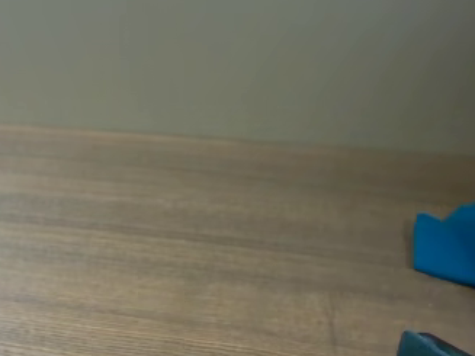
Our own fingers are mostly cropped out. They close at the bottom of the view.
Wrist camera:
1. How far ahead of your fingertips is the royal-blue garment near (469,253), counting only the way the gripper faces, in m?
0.266 m or so.
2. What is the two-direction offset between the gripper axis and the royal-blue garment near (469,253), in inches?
Go 9.6 in to the right and 6.0 in down.
